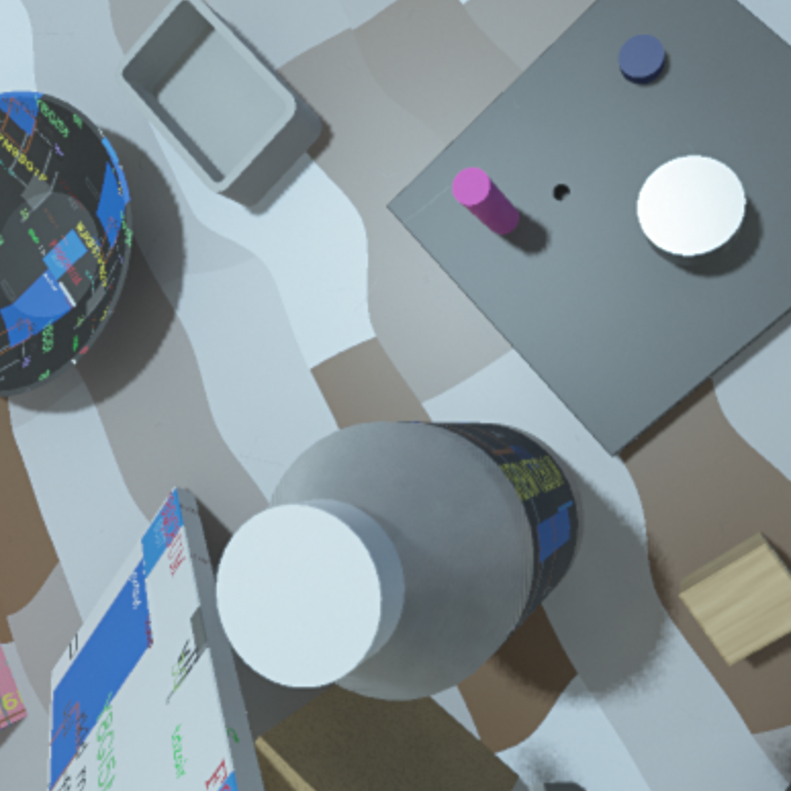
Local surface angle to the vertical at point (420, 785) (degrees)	0
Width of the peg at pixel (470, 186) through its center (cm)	1.0
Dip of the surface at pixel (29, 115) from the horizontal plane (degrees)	44
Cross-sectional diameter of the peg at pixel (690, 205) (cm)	2.7
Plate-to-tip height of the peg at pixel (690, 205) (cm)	2.1
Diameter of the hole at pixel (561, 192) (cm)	0.5
